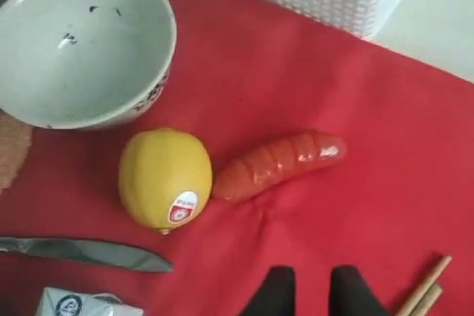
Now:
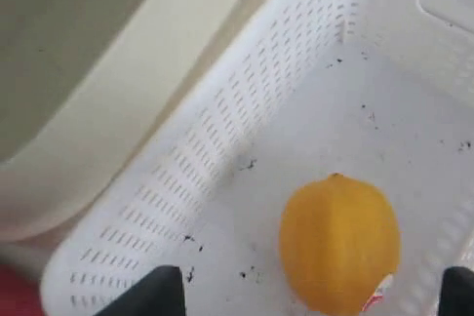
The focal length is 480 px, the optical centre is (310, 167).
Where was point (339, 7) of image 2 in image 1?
out of view
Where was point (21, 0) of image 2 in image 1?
out of view
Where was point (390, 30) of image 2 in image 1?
out of view
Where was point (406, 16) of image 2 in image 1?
out of view
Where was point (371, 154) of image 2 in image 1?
out of view
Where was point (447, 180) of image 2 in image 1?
out of view
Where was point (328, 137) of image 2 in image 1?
out of view
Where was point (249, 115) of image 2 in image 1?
out of view
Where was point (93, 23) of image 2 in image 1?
out of view
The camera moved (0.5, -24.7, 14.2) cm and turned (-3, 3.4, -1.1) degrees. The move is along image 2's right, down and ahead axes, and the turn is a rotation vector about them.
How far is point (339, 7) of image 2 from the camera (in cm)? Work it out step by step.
Same point in image 1: out of view, so can't triangulate
Depth by eye ≈ 25.7 cm
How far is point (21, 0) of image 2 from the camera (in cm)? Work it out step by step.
Same point in image 1: out of view, so can't triangulate
Depth by eye ≈ 28.7 cm
